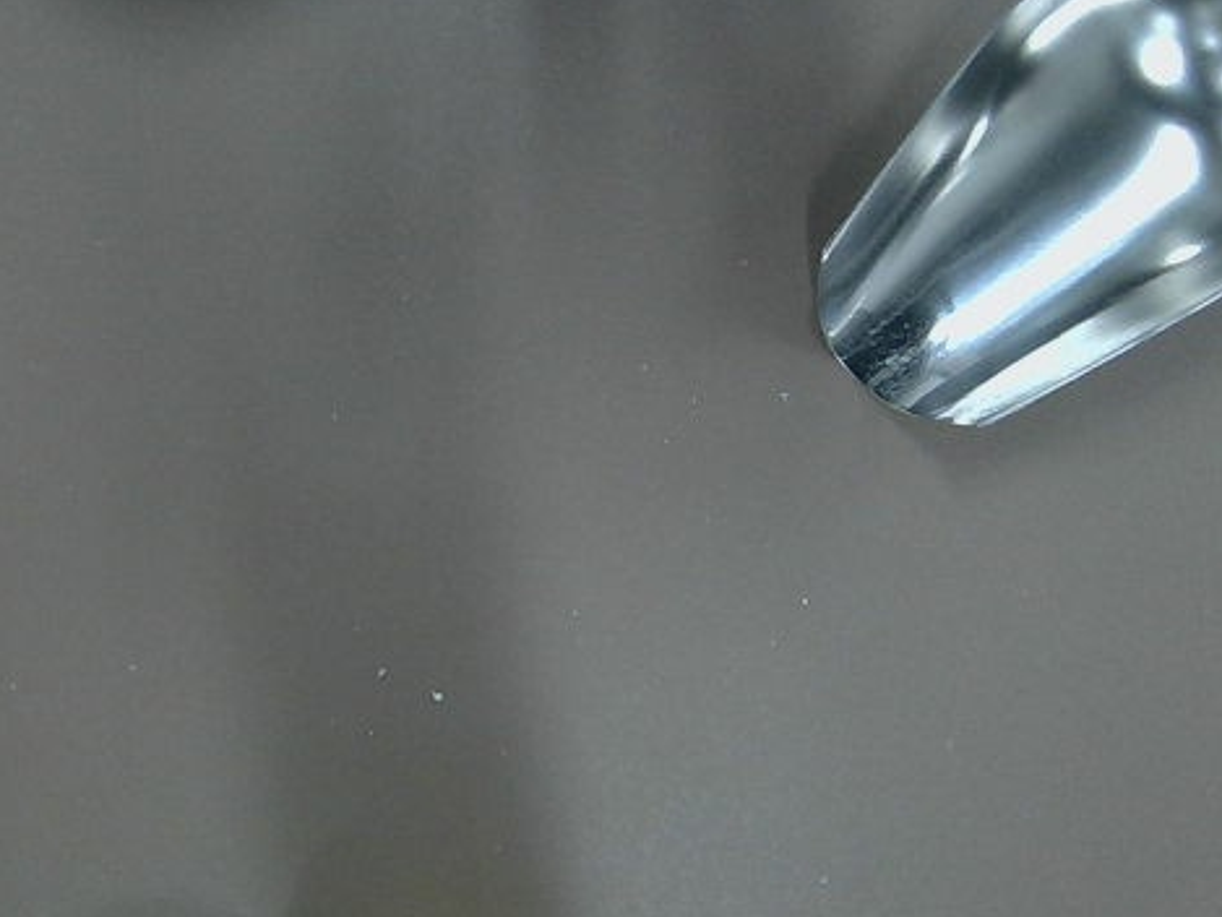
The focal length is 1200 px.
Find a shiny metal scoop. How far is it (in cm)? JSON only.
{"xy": [1106, 173], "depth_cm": 33.0}
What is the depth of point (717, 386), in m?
0.369
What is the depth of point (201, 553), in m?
0.389
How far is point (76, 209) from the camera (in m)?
0.389
